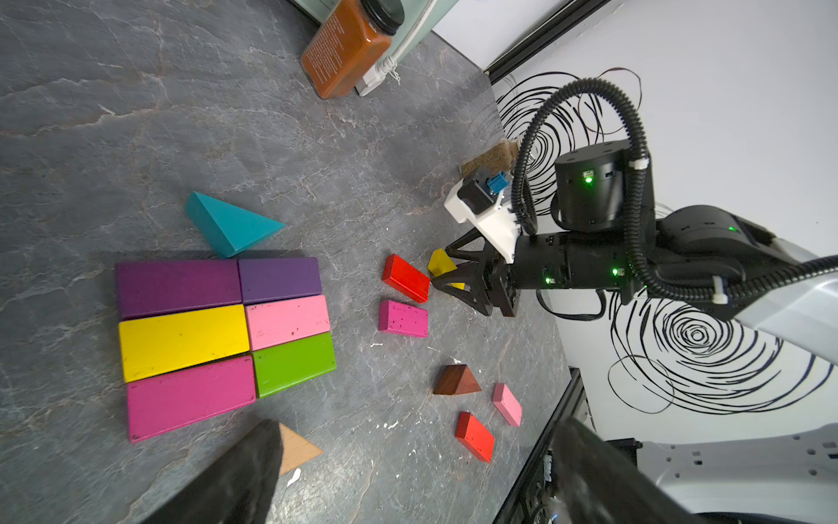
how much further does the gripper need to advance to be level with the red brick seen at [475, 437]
0.163m.
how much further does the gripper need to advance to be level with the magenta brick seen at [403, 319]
0.186m.
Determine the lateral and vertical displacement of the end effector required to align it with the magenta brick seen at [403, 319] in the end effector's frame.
Left by 0.013m and down by 0.097m.
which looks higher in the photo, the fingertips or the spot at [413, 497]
The fingertips.
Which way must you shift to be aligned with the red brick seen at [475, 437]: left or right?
Right.
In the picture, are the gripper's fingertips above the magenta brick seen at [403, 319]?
No.
